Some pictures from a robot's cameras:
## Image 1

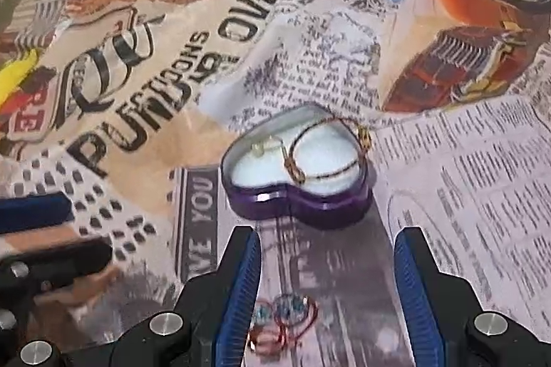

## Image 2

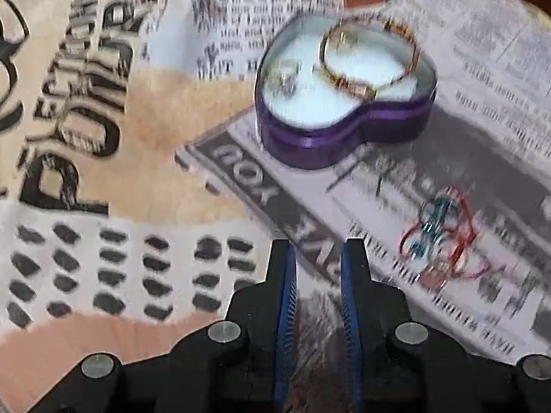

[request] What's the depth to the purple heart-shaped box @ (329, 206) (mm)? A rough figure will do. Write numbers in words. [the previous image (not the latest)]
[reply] Two hundred seventy-seven millimetres
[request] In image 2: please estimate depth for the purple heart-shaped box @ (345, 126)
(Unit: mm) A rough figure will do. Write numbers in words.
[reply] Two hundred five millimetres
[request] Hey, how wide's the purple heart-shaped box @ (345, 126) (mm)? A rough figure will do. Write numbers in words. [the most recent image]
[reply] Ninety-six millimetres
